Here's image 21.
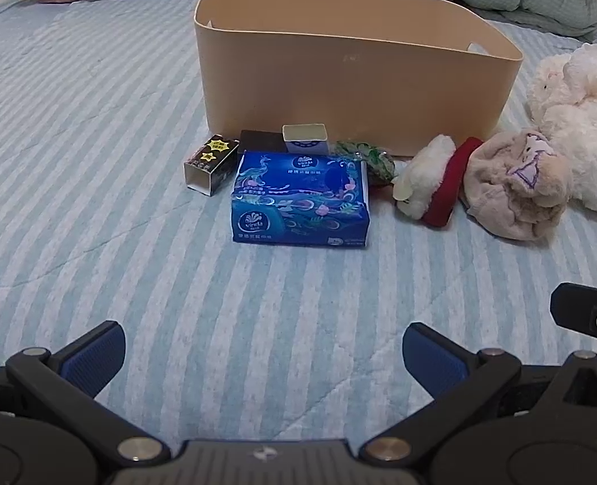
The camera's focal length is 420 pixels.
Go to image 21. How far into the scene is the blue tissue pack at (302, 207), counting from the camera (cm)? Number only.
27.2
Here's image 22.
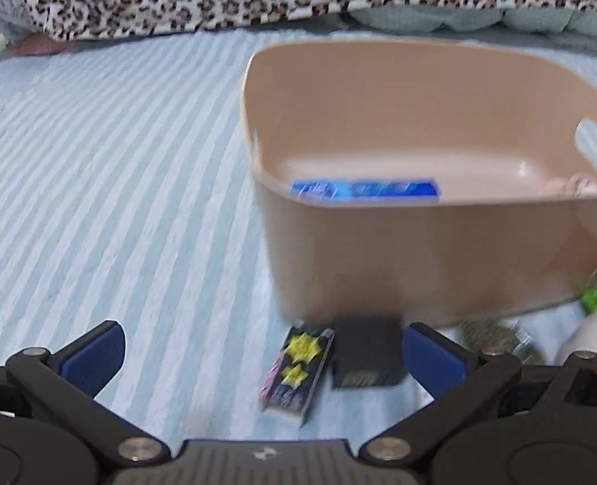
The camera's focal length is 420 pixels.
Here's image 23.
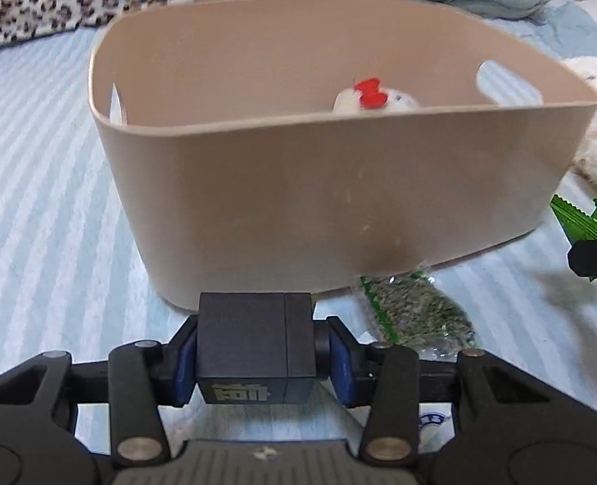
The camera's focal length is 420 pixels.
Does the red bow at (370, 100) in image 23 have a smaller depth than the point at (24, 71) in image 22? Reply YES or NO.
YES
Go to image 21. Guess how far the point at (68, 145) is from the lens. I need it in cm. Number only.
36.3
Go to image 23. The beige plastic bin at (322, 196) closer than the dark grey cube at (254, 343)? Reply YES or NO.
NO
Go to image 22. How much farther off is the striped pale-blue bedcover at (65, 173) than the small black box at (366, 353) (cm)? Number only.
15.4
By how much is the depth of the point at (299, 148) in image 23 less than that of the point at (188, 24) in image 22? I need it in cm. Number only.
48.7
